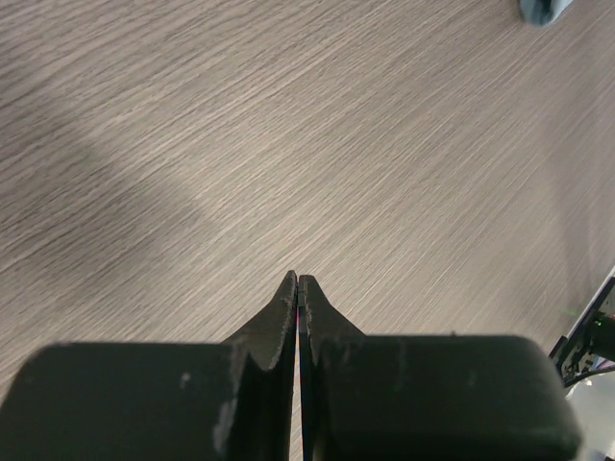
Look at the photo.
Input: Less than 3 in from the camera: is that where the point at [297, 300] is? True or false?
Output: False
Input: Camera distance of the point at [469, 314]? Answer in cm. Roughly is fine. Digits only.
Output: 37
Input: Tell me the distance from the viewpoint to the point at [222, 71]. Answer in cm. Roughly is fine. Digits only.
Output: 19
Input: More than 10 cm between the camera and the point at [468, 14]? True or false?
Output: True
